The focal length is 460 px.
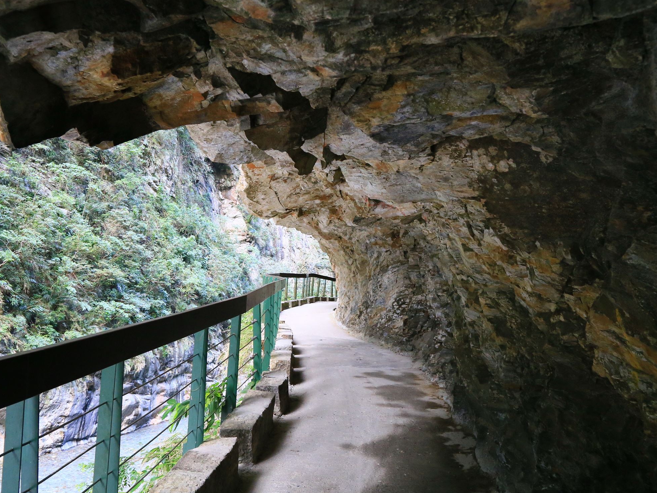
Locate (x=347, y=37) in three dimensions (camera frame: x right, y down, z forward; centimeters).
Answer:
(8, -95, 211)

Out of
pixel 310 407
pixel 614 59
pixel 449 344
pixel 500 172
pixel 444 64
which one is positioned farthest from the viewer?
pixel 449 344

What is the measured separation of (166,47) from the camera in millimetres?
2226

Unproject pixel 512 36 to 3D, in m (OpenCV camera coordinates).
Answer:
(0.80, -0.91, 2.08)

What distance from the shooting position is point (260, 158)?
436cm

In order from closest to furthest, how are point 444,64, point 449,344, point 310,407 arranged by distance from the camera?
1. point 444,64
2. point 310,407
3. point 449,344

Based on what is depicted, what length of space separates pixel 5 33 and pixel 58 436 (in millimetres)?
7897

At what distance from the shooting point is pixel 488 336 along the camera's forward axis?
439 cm

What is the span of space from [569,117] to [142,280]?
10.8 metres

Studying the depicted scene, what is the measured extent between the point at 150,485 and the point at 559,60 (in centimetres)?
345

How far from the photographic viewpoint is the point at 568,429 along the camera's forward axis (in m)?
2.95

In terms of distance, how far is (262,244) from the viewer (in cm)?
2354

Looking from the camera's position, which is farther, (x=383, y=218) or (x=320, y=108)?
(x=383, y=218)

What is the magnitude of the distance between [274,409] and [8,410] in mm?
3247

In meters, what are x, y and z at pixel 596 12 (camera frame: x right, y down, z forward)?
(0.96, -0.84, 1.74)

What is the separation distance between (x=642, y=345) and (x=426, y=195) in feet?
7.62

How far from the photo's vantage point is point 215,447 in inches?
110

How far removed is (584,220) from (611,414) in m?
1.09

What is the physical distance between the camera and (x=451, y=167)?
356 cm

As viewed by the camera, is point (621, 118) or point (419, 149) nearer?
point (621, 118)

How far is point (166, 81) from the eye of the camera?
261cm

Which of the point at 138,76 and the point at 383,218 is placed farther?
the point at 383,218

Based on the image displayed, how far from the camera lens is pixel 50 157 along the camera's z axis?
11.5 meters
